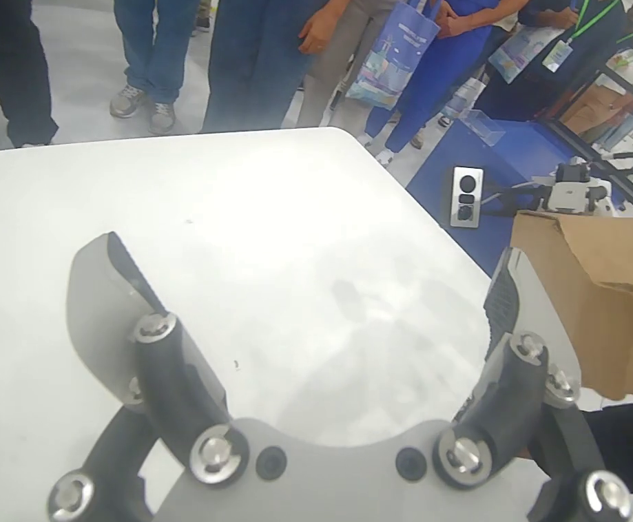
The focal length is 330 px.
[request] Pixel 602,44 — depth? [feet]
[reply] 4.2
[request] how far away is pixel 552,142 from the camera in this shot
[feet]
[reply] 3.4
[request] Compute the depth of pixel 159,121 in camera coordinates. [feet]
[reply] 5.0
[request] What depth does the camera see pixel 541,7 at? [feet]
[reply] 4.3
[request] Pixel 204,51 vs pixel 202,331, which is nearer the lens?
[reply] pixel 202,331
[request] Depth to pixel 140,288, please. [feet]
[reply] 0.3
